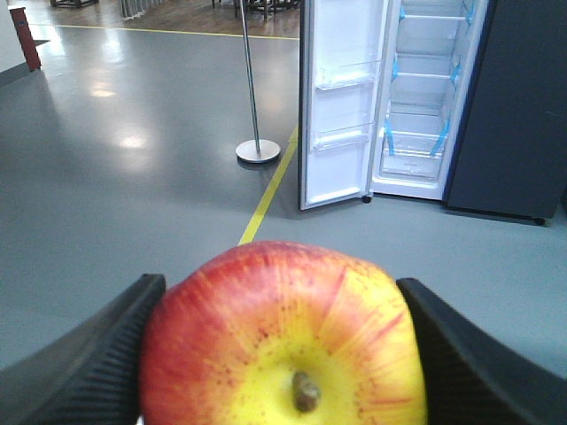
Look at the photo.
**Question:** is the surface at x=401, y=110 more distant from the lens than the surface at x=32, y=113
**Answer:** no

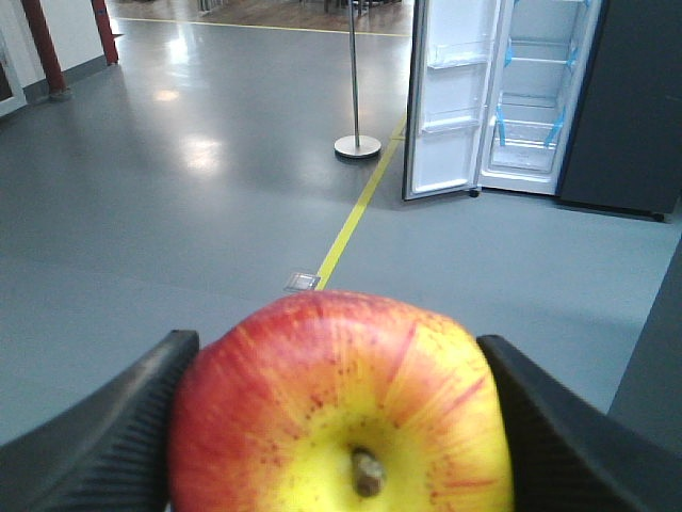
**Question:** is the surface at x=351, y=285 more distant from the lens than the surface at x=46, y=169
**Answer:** no

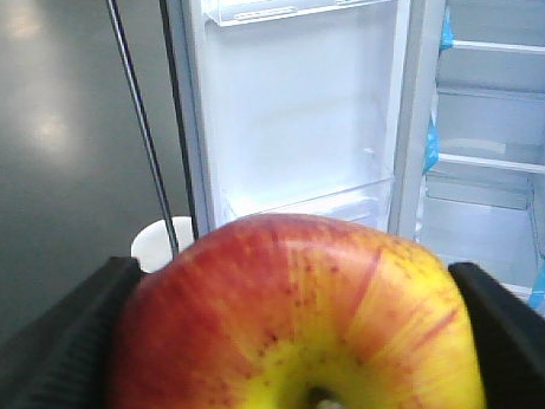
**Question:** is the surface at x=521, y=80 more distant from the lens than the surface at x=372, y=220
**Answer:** yes

